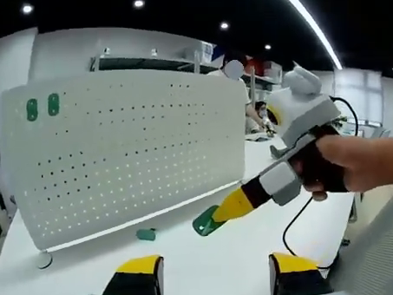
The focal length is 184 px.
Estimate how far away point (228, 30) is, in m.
3.007
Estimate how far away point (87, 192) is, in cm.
33.3
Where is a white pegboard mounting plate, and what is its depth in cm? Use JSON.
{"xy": [121, 150], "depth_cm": 37.2}
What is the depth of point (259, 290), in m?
0.245
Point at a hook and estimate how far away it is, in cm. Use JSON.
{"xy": [206, 221], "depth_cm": 19.7}
